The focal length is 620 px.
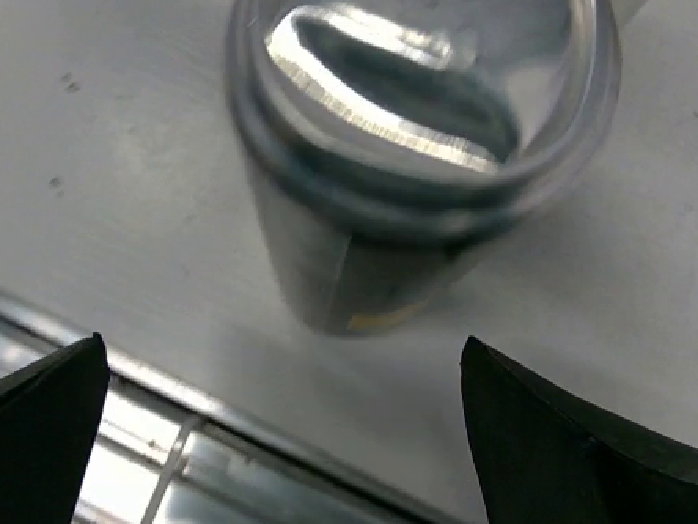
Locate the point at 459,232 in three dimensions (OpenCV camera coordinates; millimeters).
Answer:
(15, -4, 84)

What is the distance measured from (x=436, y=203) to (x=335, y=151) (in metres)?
0.014

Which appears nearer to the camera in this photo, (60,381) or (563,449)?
(563,449)

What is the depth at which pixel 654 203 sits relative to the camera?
0.232 m

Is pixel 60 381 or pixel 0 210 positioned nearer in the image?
pixel 60 381

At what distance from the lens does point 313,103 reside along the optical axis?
3.15 inches

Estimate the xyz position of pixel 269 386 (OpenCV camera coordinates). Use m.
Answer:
(-0.029, 0.044, 0.219)

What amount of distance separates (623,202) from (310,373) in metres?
0.130

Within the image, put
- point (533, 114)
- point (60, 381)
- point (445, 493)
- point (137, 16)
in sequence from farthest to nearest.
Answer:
point (137, 16), point (445, 493), point (60, 381), point (533, 114)

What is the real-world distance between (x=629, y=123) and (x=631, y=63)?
0.024 meters

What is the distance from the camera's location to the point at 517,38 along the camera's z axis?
83 mm

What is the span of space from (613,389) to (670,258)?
0.052 metres

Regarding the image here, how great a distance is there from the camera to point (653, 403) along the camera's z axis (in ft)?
0.722

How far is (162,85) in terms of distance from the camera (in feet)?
0.780

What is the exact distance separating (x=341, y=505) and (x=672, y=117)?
0.610 feet

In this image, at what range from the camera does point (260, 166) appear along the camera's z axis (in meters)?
0.087

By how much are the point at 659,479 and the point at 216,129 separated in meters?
0.199

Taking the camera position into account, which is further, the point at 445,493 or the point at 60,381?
the point at 445,493

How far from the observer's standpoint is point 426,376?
220mm

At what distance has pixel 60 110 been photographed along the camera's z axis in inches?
9.27

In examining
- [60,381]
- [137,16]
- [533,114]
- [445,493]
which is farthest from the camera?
[137,16]

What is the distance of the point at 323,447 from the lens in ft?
0.706

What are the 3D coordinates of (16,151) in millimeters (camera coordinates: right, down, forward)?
(-130, -43, 232)
